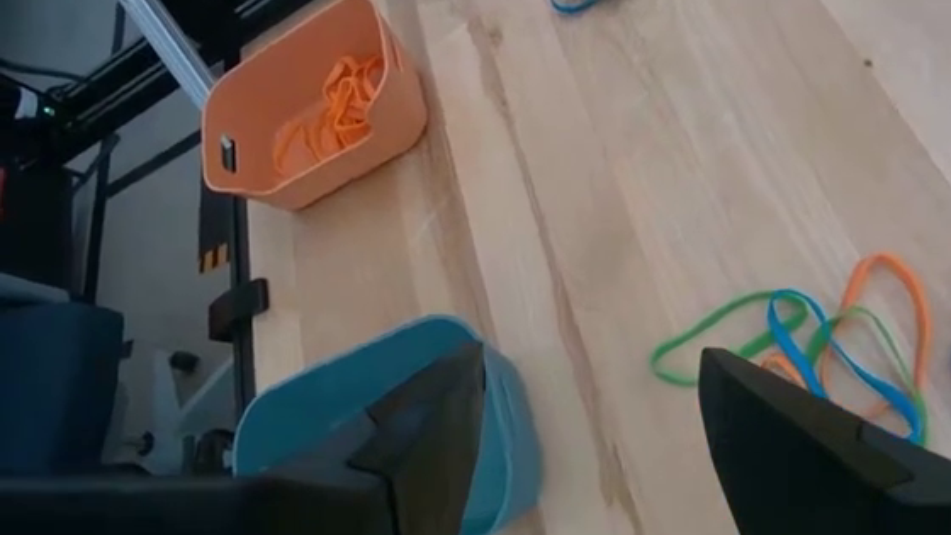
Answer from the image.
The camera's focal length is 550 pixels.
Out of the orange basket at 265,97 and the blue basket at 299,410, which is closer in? The blue basket
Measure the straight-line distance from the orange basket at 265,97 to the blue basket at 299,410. 247 mm
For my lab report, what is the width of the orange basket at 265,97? 161 mm
